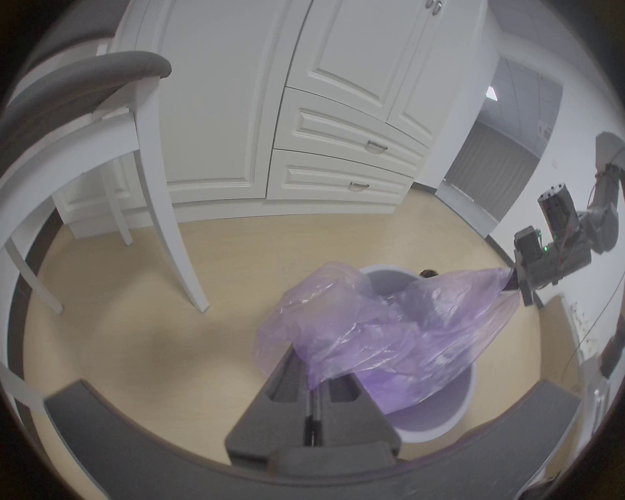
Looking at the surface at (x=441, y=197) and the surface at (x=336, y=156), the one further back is the surface at (x=441, y=197).
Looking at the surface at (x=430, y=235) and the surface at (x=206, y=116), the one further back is the surface at (x=430, y=235).
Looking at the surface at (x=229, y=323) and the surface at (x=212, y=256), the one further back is the surface at (x=212, y=256).
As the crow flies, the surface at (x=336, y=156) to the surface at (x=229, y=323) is 60.6 centimetres.
